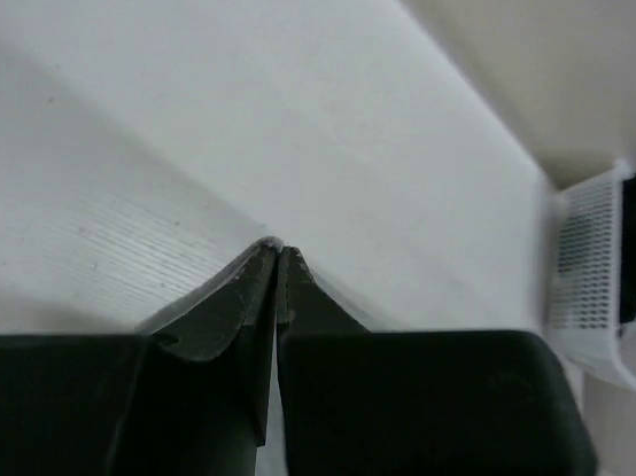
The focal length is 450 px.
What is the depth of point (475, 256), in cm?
59.2
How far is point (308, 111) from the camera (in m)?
0.435
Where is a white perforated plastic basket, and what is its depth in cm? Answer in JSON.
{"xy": [587, 287], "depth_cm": 65.5}
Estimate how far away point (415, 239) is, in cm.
51.4
